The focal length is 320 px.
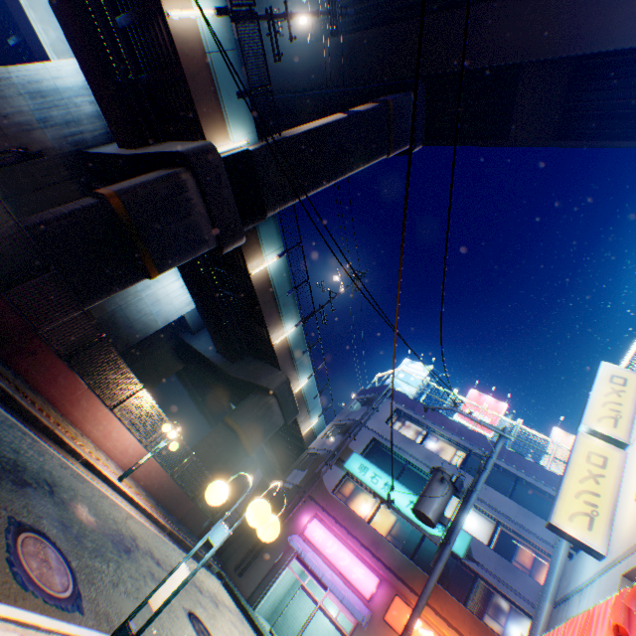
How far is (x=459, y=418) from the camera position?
2241cm

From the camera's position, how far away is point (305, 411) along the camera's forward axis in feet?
82.8

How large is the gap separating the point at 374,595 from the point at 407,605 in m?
1.63

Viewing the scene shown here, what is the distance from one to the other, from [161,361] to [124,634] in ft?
85.6

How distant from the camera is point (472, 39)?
17.1m

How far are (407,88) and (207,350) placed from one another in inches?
895

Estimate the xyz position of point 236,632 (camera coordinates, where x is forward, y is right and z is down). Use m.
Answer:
(10.72, -2.76, 10.60)

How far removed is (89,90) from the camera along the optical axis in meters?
16.2

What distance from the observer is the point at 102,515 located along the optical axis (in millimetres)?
7566

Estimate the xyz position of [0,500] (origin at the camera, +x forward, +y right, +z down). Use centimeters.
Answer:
(441, -440, 253)

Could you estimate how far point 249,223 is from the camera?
1470cm

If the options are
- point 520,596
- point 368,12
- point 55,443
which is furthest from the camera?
point 368,12

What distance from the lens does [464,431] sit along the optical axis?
21.4 metres

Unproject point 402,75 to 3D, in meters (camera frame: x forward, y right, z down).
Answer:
(20.23, 5.41, -15.46)

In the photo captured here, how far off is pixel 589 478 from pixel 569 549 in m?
2.82

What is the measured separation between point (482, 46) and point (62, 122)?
2211 centimetres

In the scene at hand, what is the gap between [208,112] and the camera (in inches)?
491

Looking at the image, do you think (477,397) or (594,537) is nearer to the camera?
(594,537)

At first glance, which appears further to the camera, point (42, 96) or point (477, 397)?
point (477, 397)

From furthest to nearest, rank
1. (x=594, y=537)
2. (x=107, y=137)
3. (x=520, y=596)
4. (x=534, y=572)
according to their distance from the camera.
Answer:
(x=107, y=137) > (x=534, y=572) > (x=520, y=596) > (x=594, y=537)

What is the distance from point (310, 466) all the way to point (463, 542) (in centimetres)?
962

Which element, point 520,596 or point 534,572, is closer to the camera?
point 520,596

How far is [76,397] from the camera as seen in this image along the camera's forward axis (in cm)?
1014
